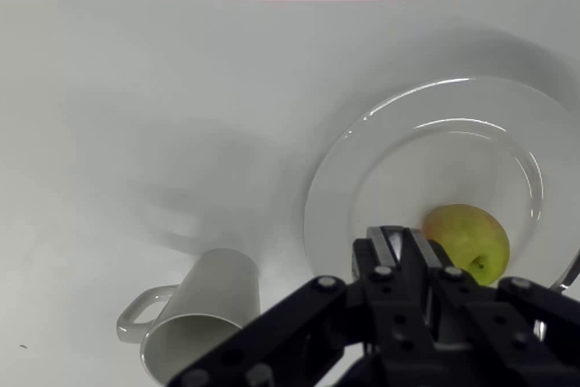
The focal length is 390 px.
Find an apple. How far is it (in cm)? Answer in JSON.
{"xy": [467, 232], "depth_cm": 30.1}
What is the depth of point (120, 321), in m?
0.307
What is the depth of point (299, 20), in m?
0.294
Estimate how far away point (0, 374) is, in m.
0.425
